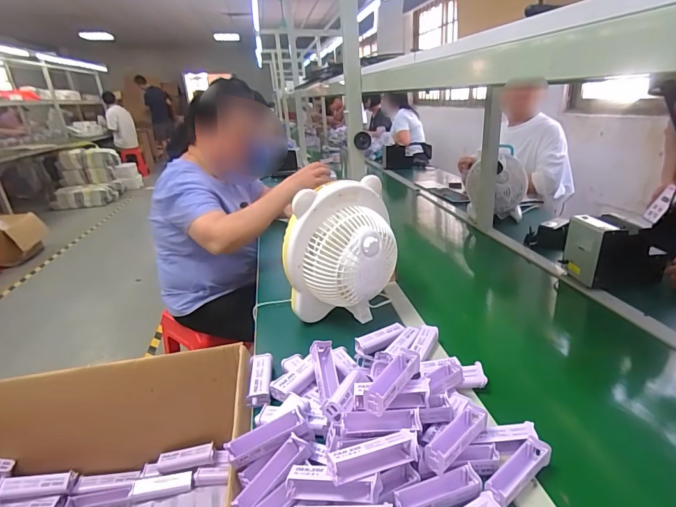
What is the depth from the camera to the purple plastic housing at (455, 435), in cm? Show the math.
Edge pixels: (484, 409), (427, 469)
Real size parallel to the image plane ≈ 10.2 cm
Size in pixels = sqrt((484 - 427)^2 + (469 - 409)^2) = 83 px
Focal length ≈ 400 px
Depth = focal length * real size / size in pixels = 400 * 10.2 / 83 = 49.2 cm
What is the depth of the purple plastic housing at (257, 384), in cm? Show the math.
Edge pixels: (261, 354), (258, 408)
Real size parallel to the image plane ≈ 8.9 cm
Size in pixels = sqrt((261 - 258)^2 + (408 - 354)^2) = 54 px
Depth = focal length * real size / size in pixels = 400 * 8.9 / 54 = 65.9 cm
